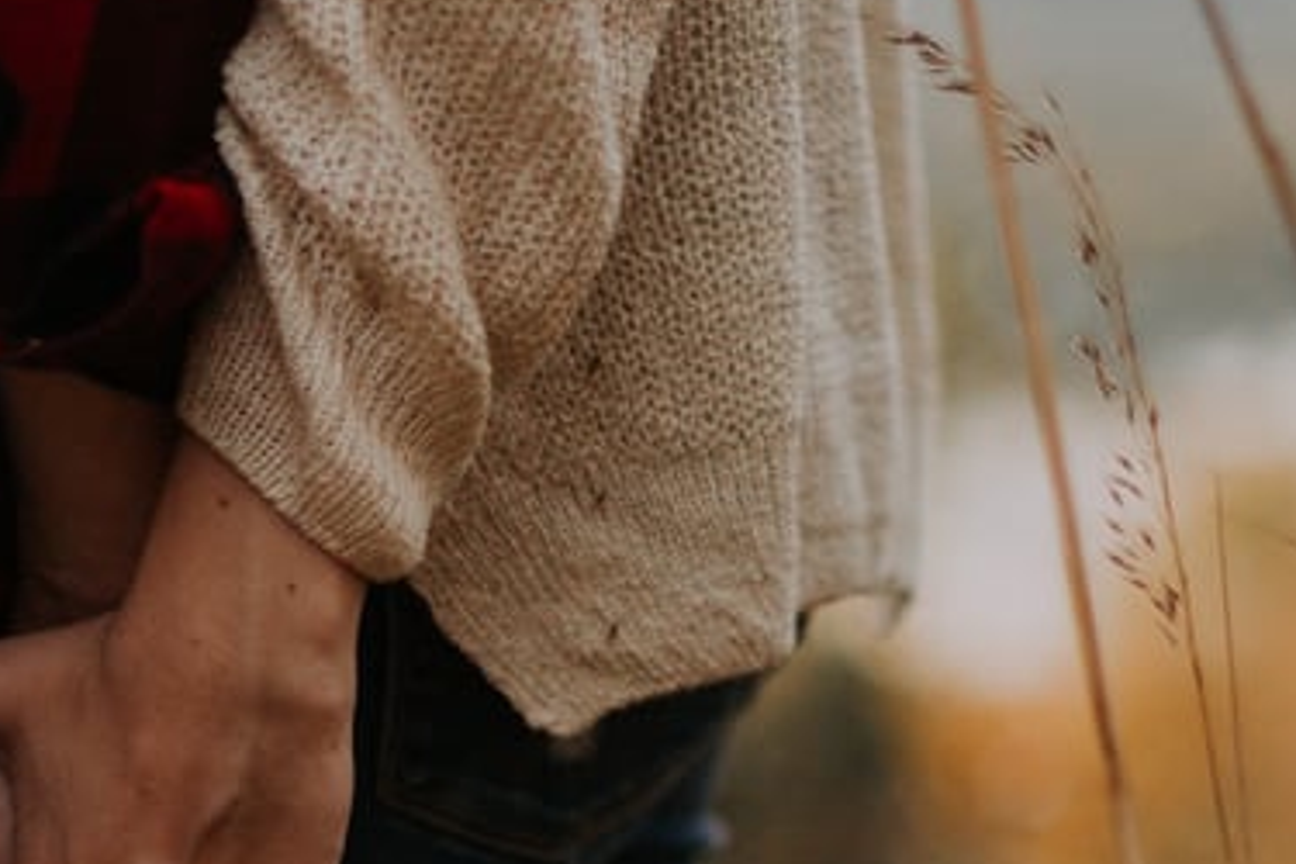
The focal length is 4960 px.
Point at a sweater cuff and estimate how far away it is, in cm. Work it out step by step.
Location: (309, 433)
Opposite edges: (202, 309), (419, 561)
Span in pixels = sqrt((419 - 202)^2 + (561 - 309)^2) = 333 px
Real span: about 8.0 cm
Distance from the camera = focal length * real span / span in pixels = 4960 * 8.0 / 333 = 119.2 cm
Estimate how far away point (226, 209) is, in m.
1.19
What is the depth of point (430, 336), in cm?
119.6
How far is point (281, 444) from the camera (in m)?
1.20
